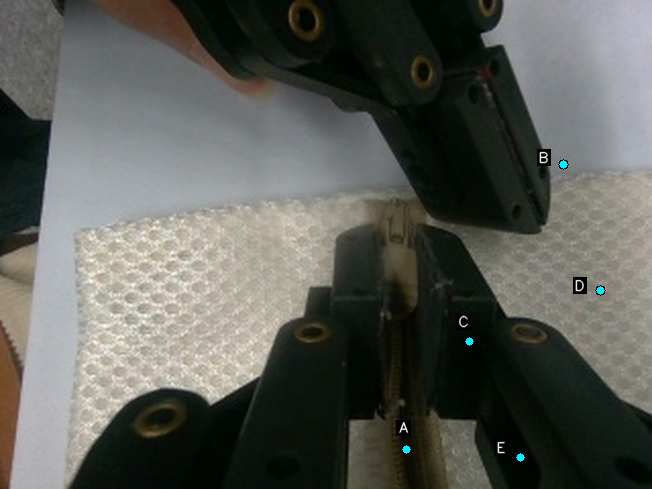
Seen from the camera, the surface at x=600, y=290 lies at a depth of 109 mm.
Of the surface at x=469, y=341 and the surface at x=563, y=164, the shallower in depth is the surface at x=469, y=341.
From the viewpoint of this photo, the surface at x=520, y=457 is 60 mm away.
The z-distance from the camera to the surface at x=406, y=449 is 88 mm.
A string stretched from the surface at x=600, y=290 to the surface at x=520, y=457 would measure 68 mm.
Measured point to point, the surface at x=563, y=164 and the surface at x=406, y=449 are 87 mm apart.
